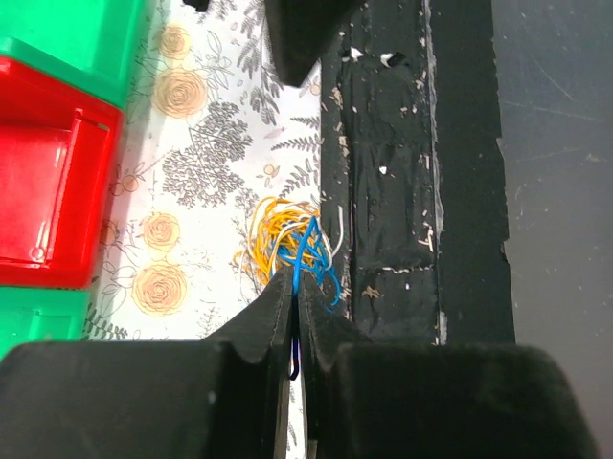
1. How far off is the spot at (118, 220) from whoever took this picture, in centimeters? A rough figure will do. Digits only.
27
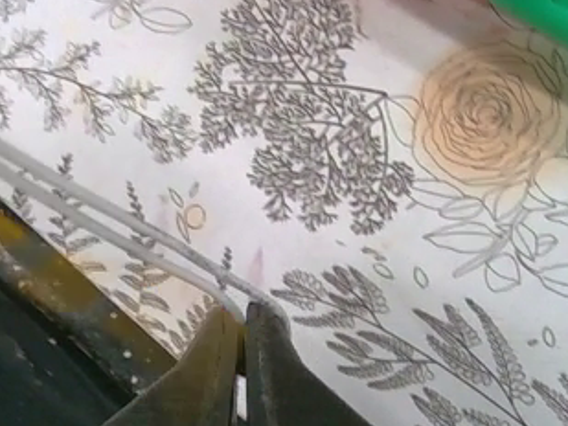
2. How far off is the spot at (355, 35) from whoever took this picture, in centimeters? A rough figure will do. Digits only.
21
